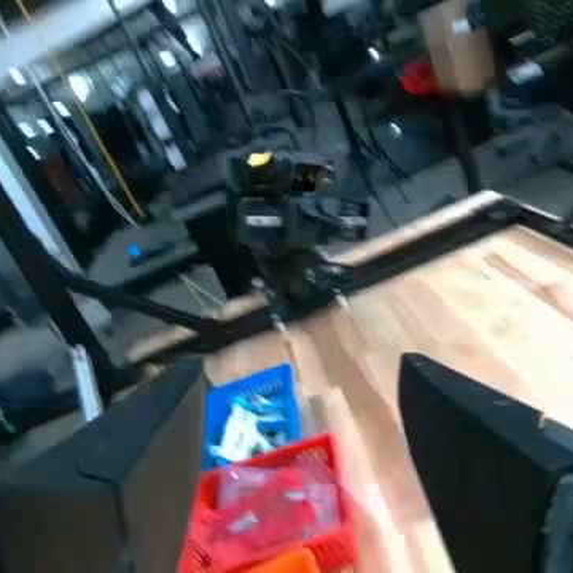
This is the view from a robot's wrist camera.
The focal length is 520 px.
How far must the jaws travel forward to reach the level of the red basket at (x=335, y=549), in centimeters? 21 centimeters
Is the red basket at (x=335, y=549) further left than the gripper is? No
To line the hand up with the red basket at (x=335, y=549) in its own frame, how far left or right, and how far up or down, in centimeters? Right 5 centimeters; down 28 centimeters
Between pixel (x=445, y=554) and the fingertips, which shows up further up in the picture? The fingertips
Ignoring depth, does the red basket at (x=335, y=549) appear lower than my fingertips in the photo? Yes
